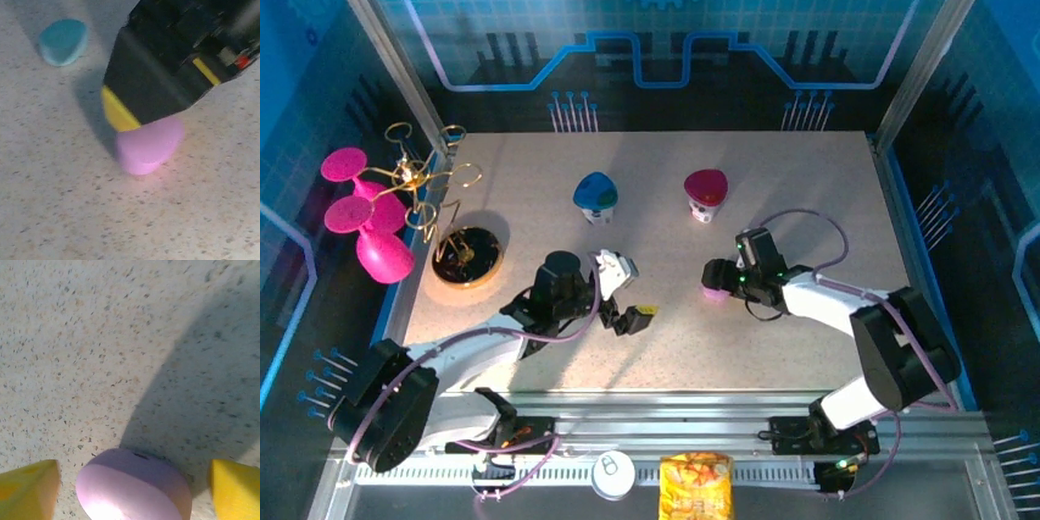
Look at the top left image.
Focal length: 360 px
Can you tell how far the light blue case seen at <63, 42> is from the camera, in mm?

359 millimeters.

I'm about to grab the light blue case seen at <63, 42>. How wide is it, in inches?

2 inches.

